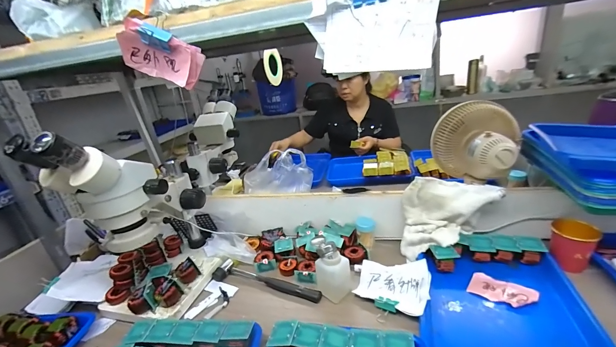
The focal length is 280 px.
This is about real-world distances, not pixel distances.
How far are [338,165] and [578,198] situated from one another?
789 mm

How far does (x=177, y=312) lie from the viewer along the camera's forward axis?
567 mm

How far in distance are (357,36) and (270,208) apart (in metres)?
0.544

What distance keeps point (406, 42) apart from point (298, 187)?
0.601 metres

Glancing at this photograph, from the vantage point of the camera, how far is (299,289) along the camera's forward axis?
593mm

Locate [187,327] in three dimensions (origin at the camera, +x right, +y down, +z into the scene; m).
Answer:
(-0.216, 0.274, 0.495)

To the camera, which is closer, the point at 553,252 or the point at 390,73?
the point at 553,252

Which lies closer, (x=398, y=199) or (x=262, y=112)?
(x=398, y=199)

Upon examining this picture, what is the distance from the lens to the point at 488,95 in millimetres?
2129

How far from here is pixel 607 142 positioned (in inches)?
26.69

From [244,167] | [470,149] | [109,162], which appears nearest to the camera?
[109,162]

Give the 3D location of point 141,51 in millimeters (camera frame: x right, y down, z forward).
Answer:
(-263, -191, 436)

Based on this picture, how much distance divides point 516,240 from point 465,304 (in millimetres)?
202

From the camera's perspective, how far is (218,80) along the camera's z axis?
8.095ft

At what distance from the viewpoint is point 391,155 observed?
1.161 meters

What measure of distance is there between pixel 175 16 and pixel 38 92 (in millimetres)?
1344

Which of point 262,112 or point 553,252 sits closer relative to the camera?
point 553,252

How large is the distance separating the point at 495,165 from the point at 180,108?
8.772 feet

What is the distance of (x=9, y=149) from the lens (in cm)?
42.5

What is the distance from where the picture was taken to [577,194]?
526 mm

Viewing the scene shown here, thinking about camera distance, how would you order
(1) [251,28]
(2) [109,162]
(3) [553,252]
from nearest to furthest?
1. (1) [251,28]
2. (2) [109,162]
3. (3) [553,252]

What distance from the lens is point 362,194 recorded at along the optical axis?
2.335 feet

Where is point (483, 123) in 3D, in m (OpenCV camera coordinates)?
(0.474, -0.135, 0.749)
